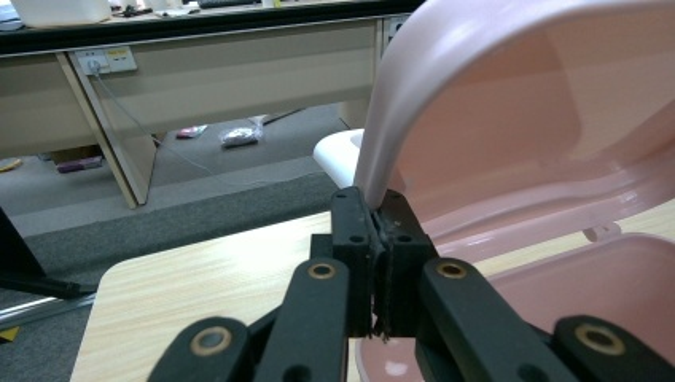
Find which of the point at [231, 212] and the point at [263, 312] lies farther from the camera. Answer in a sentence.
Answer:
That would be the point at [231, 212].
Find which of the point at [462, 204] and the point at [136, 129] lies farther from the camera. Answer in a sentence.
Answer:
That would be the point at [136, 129].
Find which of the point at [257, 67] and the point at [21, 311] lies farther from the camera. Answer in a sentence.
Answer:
That would be the point at [257, 67].
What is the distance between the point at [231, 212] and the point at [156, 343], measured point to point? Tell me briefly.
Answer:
About 1.202 metres.
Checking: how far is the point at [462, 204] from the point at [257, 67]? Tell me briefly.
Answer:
About 1.352 metres.
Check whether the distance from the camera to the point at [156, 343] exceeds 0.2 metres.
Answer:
yes
